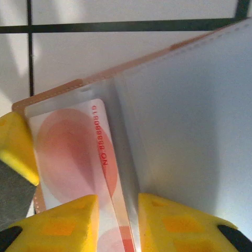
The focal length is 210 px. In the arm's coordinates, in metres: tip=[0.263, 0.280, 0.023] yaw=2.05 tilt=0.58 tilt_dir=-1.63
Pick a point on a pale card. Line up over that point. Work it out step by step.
Pale card: at (73, 152)
Going straight down, the gripper lands at: (123, 198)
Error right in the image ~ -0.025 m
Error up in the image ~ 0.021 m
Image right, in the arm's axes = (cos(yaw), sin(yaw)) = (cos(2.05), sin(2.05)) = (-0.461, 0.887)
Image up, in the arm's axes = (-sin(yaw), cos(yaw)) = (-0.887, -0.461)
Move = error right * image right + error up * image up = -0.025 * (-0.461, 0.887) + 0.021 * (-0.887, -0.461) = (-0.007, -0.032) m
Goal = tip + move = (0.263, 0.280) + (-0.007, -0.032) = (0.256, 0.248) m
Distance to move = sqrt((-0.007)**2 + (-0.032)**2) = 0.033 m
Lined up before the move (within 0.02 m)? 0.033 >= 0.02, so no
